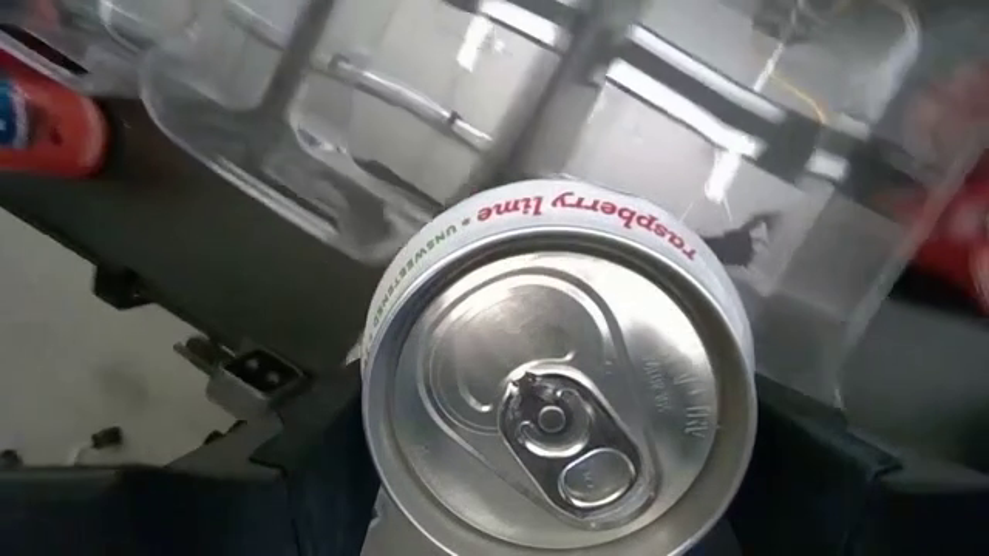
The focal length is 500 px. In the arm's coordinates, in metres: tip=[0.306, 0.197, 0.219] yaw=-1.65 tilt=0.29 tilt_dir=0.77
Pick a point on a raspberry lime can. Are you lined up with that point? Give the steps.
Raspberry lime can: at (560, 391)
Where the gripper would land: (547, 367)
Offset right in the image: about 0.006 m
Offset up in the image: about 0.009 m (as if seen from straight overhead; perspective puts the point's pixel below the landing spot)
Image right, in the arm's axes = (cos(yaw), sin(yaw)) = (cos(-1.65), sin(-1.65)) = (-0.079, -0.997)
Image up, in the arm's axes = (-sin(yaw), cos(yaw)) = (0.997, -0.079)
Move = offset right * image right + offset up * image up = 0.006 * (-0.079, -0.997) + 0.009 * (0.997, -0.079) = (0.008, -0.007) m
Target = tip + move = (0.306, 0.197) + (0.008, -0.007) = (0.314, 0.190) m
Length of the move = sqrt(0.008^2 + (-0.007)^2) = 0.011 m
Lined up (within 0.02 m)? 0.011 < 0.02, so yes
